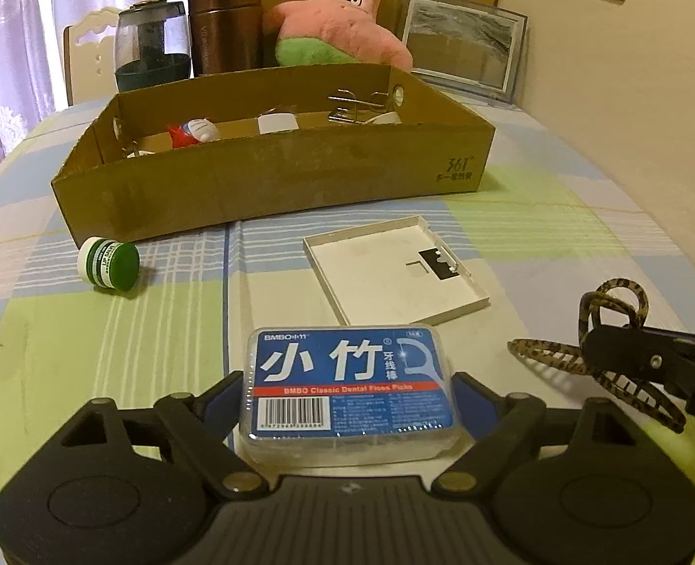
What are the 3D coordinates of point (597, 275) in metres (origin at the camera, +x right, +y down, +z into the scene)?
(0.197, -0.006, 0.242)

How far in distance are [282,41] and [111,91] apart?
2.862 feet

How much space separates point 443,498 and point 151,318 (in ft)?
0.61

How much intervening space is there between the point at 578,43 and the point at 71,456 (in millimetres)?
638

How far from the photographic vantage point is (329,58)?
1.447 ft

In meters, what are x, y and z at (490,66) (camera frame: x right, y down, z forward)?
(0.234, -0.356, 0.498)

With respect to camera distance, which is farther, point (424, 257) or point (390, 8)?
point (390, 8)

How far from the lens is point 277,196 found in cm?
24.8

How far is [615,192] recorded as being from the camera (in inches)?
14.10

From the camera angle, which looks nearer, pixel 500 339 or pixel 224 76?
pixel 500 339

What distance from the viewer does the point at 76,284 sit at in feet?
0.66

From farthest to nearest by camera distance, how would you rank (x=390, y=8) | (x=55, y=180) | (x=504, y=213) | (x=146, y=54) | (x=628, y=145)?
(x=390, y=8)
(x=146, y=54)
(x=628, y=145)
(x=504, y=213)
(x=55, y=180)

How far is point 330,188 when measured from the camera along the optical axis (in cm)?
25.7

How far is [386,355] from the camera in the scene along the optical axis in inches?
5.53

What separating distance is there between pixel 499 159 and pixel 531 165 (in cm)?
4.3

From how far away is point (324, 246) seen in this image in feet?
0.79

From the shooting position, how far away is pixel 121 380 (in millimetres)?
159

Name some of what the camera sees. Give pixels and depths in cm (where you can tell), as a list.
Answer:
- open cardboard box [272, 182]: 23.7 cm
- small green-capped jar [110, 263]: 18.2 cm
- clip [557, 364]: 15.6 cm
- white shallow tray lid [390, 270]: 22.5 cm
- blue-labelled clear floss pick box [348, 383]
- pink star plush [336, 29]: 41.5 cm
